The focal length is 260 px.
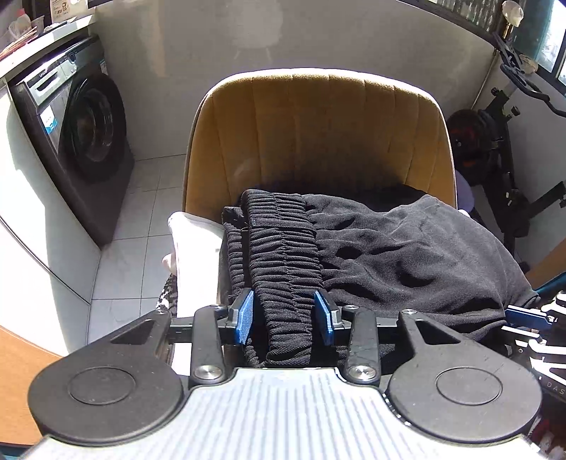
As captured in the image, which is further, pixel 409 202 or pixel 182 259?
pixel 409 202

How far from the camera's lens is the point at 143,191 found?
119.4 centimetres

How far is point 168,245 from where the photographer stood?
102.8 centimetres

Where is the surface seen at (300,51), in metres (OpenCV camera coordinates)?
(0.077, -0.893, 1.078)

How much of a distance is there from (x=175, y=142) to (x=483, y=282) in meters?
1.498

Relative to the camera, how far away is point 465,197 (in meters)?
1.205

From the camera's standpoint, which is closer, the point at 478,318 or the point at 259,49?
the point at 478,318

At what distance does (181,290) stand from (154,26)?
1.260m

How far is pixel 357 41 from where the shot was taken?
3.449 feet

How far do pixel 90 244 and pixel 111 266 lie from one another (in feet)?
0.430

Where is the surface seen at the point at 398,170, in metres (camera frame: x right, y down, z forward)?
(0.185, -0.101, 0.392)

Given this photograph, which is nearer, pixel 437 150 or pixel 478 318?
pixel 478 318

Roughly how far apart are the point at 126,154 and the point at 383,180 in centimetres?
127.8

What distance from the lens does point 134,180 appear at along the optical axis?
4.029 feet

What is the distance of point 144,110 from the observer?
3.702ft

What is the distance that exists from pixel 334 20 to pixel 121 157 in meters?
1.212

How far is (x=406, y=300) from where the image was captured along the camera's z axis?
0.569 feet

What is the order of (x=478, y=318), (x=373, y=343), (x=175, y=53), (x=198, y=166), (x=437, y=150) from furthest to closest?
(x=175, y=53) → (x=437, y=150) → (x=198, y=166) → (x=478, y=318) → (x=373, y=343)

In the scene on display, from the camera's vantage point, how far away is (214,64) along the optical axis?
104.3 cm

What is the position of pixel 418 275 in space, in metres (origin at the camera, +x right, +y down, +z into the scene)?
(0.104, 0.034, 0.184)

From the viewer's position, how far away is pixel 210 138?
31.5cm

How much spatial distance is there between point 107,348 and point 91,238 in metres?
1.087

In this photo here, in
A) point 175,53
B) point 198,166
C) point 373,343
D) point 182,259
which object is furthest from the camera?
point 175,53
